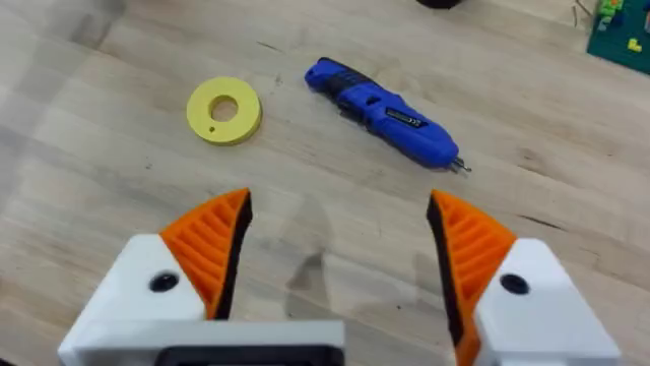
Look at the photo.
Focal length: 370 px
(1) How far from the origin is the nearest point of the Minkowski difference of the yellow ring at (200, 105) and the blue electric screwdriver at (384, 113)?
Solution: About 6.1 centimeters
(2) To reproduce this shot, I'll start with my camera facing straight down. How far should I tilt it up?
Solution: About 16 degrees
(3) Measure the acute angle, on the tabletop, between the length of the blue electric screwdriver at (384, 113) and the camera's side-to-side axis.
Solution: About 39 degrees
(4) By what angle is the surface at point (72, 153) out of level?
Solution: About 0 degrees
